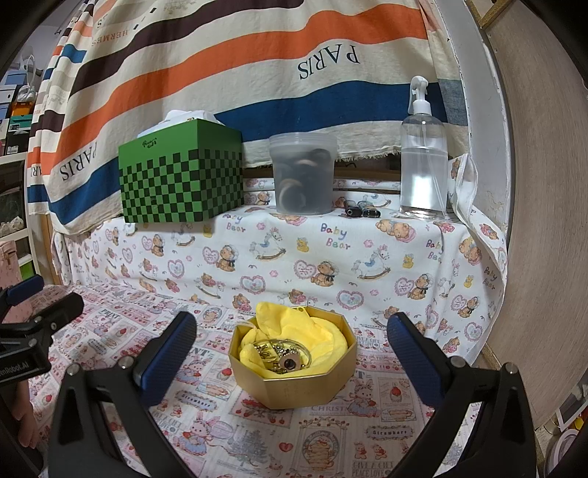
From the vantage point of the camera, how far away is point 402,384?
17.9 centimetres

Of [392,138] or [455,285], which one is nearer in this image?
[455,285]

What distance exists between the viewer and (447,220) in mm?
246

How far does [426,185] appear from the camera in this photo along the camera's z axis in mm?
257

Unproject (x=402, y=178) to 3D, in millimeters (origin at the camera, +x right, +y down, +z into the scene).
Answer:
(149, -94, 268)

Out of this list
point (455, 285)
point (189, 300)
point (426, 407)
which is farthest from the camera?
point (189, 300)

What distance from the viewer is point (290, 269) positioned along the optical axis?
0.287m

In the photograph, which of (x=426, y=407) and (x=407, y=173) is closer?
(x=426, y=407)

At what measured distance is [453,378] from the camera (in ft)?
0.172

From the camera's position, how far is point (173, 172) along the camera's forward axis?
25.0 centimetres

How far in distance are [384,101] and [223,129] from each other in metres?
0.241

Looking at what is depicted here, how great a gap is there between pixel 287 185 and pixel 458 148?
9.70 inches

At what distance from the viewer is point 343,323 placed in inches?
8.93

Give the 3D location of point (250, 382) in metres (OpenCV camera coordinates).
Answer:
(-0.036, 0.114, 0.164)

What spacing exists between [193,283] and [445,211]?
0.382m

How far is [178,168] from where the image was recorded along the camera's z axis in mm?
246

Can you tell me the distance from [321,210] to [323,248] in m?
0.053
